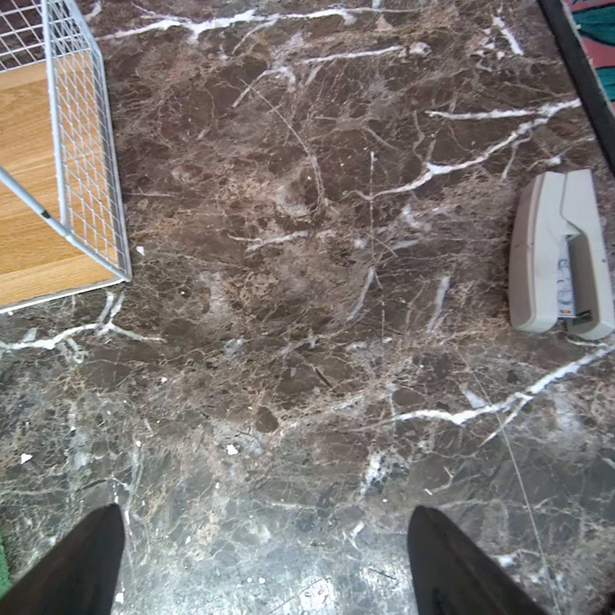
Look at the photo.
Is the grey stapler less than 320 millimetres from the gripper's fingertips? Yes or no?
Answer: Yes.
